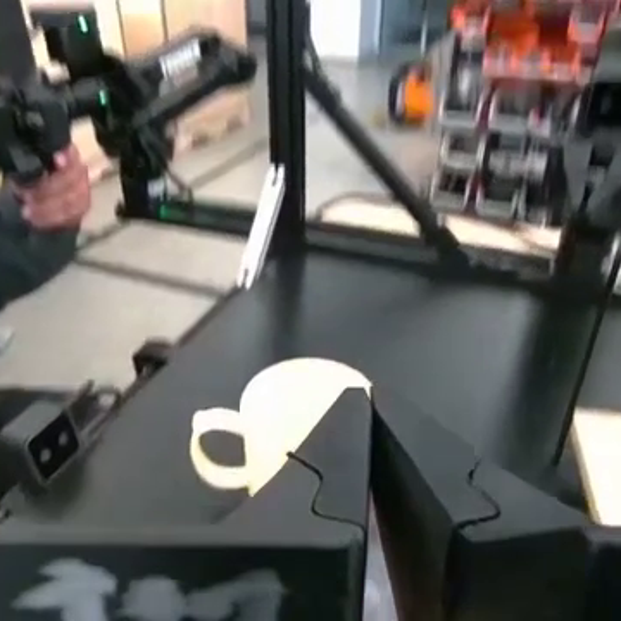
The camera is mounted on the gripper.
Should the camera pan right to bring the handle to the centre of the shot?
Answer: No.
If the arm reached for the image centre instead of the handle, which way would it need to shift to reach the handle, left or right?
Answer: Left.
